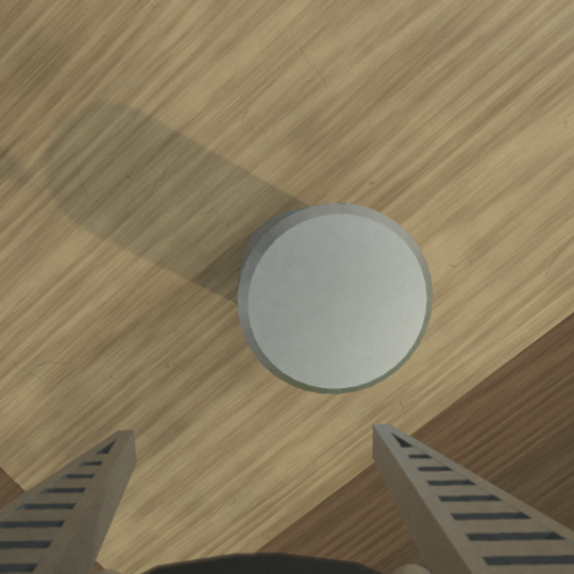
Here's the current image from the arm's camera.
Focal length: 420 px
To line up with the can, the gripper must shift right.
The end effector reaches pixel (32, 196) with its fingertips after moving 0.135 m to the left, 0.077 m up and 0.153 m forward.
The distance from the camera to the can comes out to 0.155 m.
